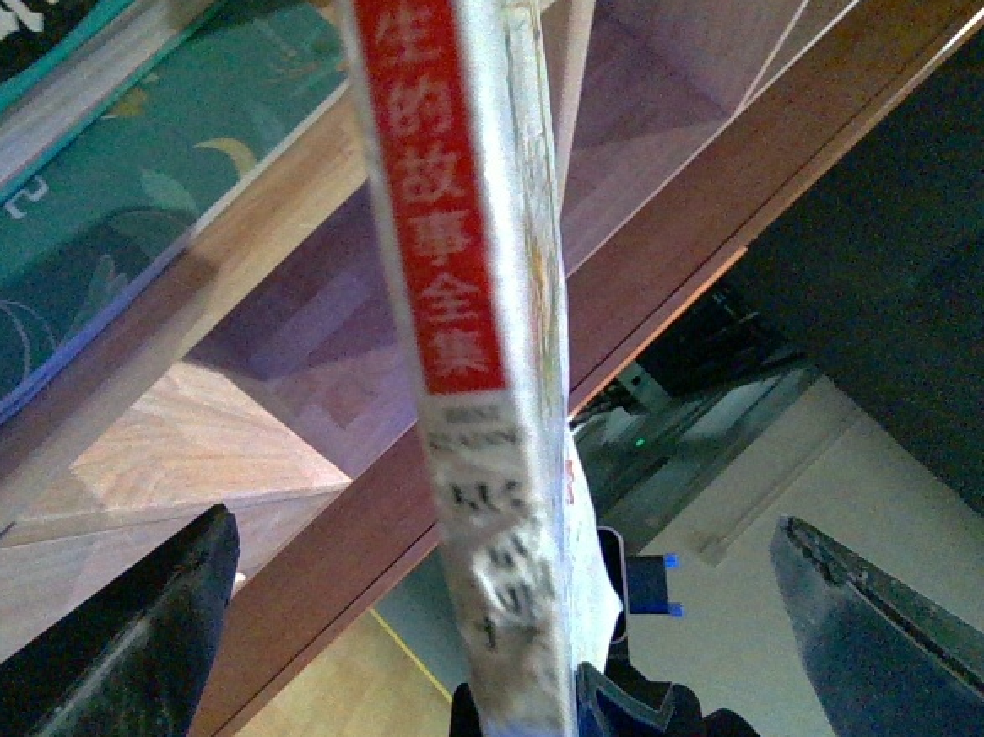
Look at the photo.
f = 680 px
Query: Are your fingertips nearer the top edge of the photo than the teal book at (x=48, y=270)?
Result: No.
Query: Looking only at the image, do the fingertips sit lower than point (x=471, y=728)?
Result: No.
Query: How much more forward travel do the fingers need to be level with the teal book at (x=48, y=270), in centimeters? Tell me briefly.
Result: 14 cm ahead.
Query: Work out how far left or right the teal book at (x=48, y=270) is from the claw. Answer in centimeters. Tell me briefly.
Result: Around 14 cm left.
